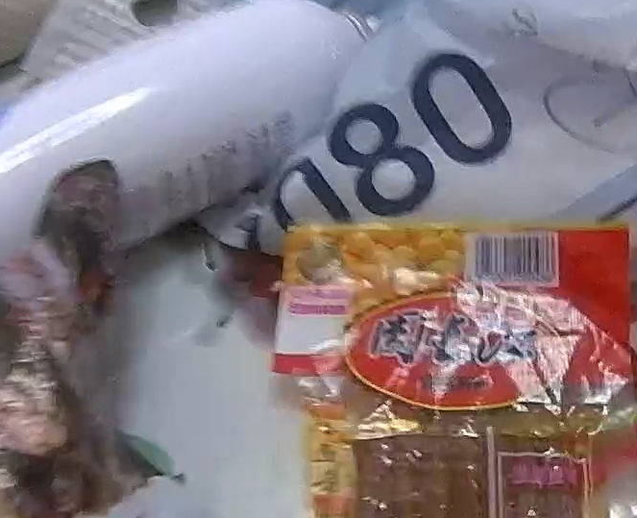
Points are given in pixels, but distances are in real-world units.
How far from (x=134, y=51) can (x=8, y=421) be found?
0.360ft

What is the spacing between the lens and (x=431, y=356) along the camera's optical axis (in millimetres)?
172

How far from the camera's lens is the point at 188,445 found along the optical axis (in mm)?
178

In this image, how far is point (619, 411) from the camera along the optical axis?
0.159m

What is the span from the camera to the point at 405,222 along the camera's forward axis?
0.193m

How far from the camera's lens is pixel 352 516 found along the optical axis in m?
0.153

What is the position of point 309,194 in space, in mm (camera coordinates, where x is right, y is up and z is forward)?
(-3, 18, 199)

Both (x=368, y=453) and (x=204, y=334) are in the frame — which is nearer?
(x=368, y=453)

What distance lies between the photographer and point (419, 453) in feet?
0.520

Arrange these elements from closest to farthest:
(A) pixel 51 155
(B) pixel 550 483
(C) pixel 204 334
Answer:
(B) pixel 550 483
(A) pixel 51 155
(C) pixel 204 334

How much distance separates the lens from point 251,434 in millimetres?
180

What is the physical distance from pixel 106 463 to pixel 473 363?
3.51 inches

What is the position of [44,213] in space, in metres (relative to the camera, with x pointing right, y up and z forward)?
(-0.064, 0.012, 0.160)

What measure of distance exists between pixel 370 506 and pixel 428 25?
122mm

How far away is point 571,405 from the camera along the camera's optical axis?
0.161 m

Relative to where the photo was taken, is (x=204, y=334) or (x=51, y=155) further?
(x=204, y=334)

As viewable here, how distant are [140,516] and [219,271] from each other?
0.092 m

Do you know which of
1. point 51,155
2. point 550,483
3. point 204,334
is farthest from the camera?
point 204,334

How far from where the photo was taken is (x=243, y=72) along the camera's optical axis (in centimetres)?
19.2

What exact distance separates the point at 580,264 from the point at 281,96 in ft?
0.301

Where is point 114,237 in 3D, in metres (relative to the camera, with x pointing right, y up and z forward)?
(-0.049, 0.006, 0.169)

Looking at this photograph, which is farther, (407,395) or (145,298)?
(145,298)

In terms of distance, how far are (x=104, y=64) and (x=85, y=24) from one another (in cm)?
6.4
